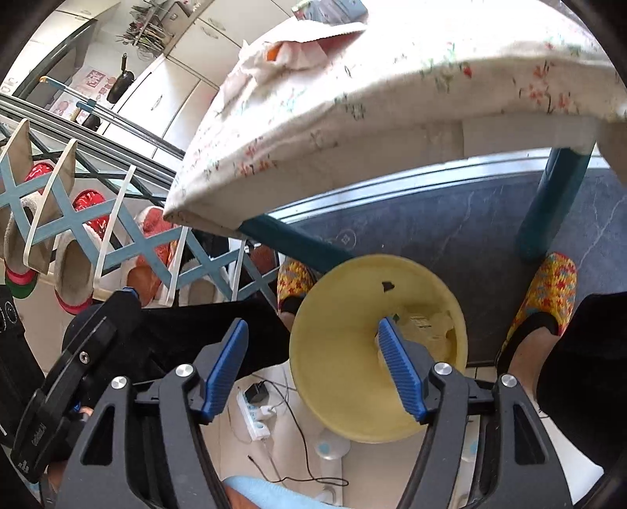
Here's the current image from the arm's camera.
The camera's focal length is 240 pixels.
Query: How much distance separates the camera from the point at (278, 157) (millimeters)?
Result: 150 mm
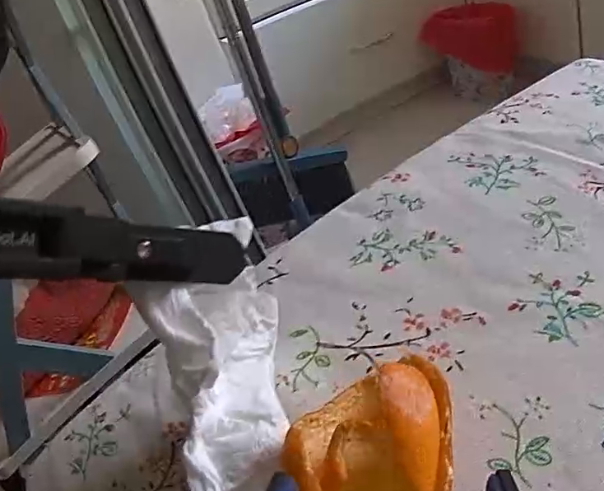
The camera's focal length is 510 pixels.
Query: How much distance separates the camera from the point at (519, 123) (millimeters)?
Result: 307 mm
